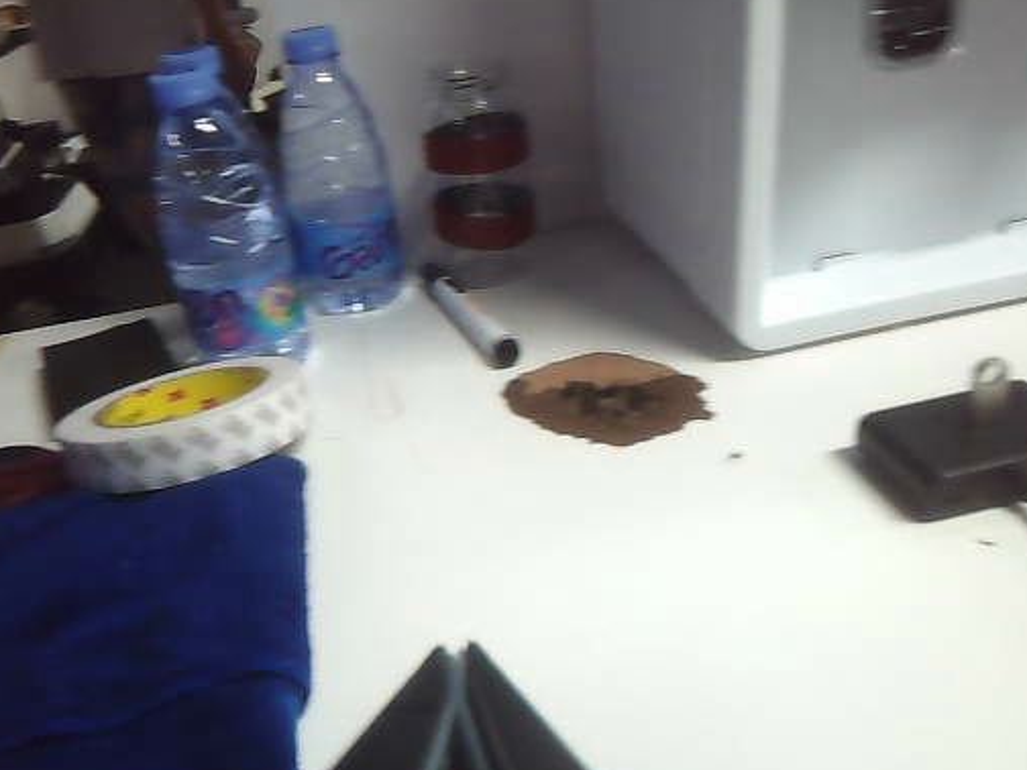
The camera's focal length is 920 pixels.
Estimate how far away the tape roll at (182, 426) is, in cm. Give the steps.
Real size: about 11.0 cm
Edges: (66, 460), (303, 392)
Apparent size = sqrt((303 - 66)^2 + (460 - 392)^2) = 247 px
Depth = focal length * real size / apparent size = 920 * 11.0 / 247 = 41.0 cm
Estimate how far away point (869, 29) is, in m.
0.409
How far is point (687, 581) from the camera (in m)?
0.338
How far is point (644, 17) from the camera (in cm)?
50.8
